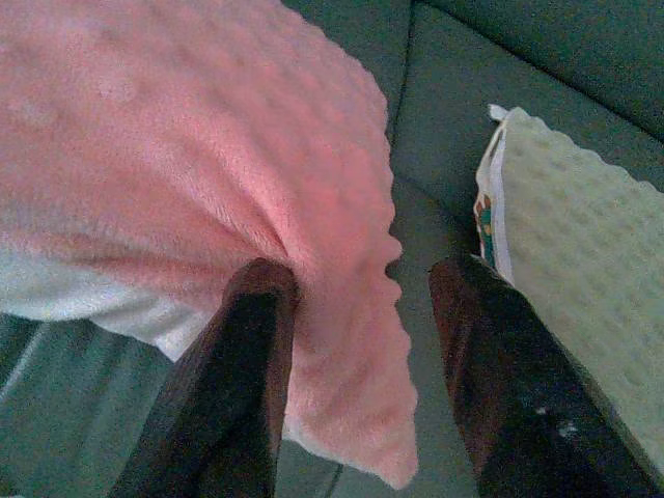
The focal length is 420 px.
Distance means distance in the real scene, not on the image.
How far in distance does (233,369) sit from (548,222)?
22.9cm

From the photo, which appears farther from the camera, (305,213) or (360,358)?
(360,358)

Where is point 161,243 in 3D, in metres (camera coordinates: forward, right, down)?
(0.096, -0.040, 0.000)

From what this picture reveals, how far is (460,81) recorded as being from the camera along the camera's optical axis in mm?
381

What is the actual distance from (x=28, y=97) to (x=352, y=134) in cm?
11.9

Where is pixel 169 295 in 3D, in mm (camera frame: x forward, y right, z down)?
(103, -40, 13)

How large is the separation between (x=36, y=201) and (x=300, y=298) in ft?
0.19

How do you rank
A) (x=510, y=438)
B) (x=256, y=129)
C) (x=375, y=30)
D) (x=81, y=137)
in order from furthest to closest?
1. (x=375, y=30)
2. (x=256, y=129)
3. (x=81, y=137)
4. (x=510, y=438)

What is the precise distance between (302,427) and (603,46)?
0.51 metres

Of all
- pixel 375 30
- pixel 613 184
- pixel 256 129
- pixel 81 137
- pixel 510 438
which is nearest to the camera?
pixel 510 438

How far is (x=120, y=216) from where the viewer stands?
9.3cm

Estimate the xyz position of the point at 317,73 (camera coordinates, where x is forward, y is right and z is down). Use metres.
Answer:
(0.203, -0.007, -0.083)

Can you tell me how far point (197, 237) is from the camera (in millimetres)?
99

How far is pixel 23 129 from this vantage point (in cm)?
9.2

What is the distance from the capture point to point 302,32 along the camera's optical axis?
0.23m

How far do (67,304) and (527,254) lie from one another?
21.1 centimetres

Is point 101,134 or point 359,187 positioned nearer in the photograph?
point 101,134

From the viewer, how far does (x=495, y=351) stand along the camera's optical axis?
66mm

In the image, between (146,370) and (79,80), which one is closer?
(79,80)

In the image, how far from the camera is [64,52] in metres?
0.10

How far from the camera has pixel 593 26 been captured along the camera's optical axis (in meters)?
0.43

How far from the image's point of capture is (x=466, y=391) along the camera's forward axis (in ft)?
0.26
